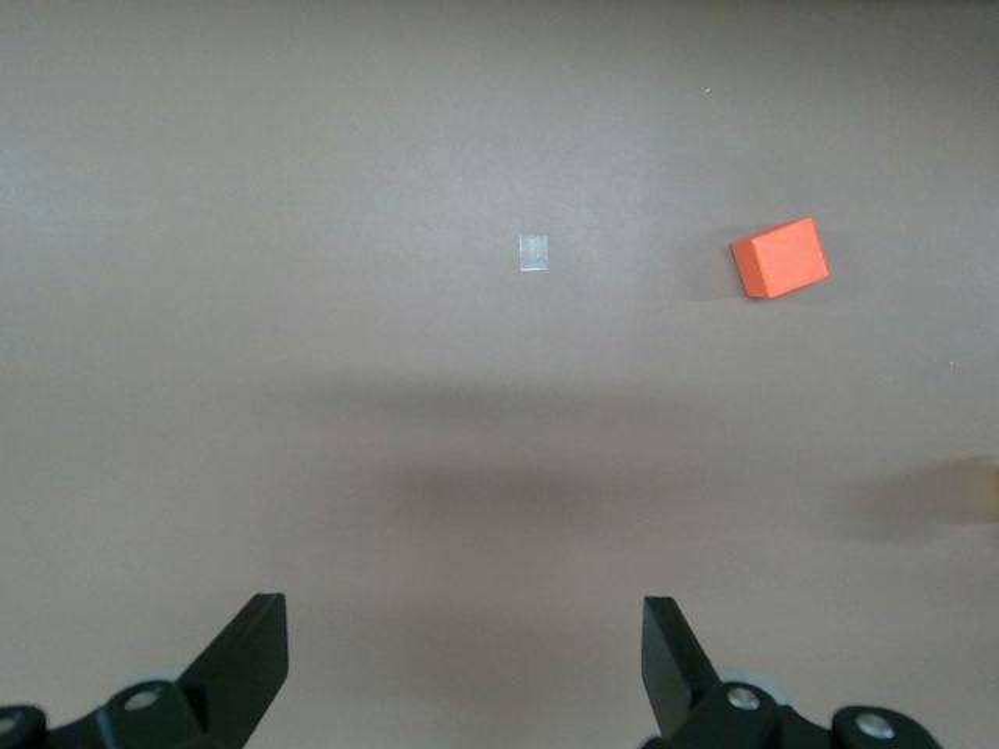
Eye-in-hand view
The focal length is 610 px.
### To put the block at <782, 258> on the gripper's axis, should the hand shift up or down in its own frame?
up

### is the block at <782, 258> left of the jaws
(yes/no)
no

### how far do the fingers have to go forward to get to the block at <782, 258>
0.316 metres

